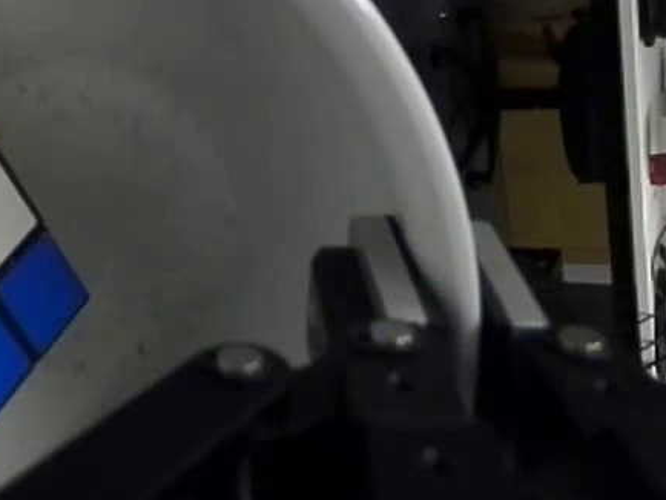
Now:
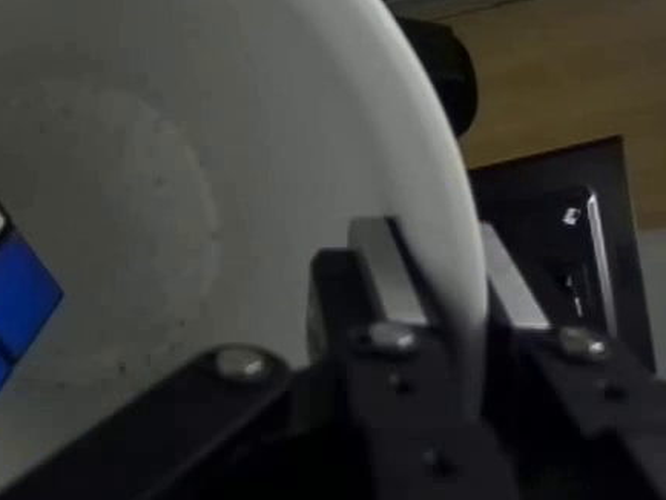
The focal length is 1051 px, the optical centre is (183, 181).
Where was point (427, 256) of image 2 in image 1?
on the gripper
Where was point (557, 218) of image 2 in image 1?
out of view
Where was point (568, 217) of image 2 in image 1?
out of view
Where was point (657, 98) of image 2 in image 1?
out of view
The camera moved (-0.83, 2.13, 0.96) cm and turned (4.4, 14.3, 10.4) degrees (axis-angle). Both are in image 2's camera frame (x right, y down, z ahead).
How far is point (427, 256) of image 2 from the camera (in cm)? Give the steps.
Match in image 1: it moves with the camera, so can't triangulate
Depth by eye ≈ 15.5 cm
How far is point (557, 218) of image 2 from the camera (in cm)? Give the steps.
Match in image 1: out of view, so can't triangulate
Depth by eye ≈ 235.7 cm
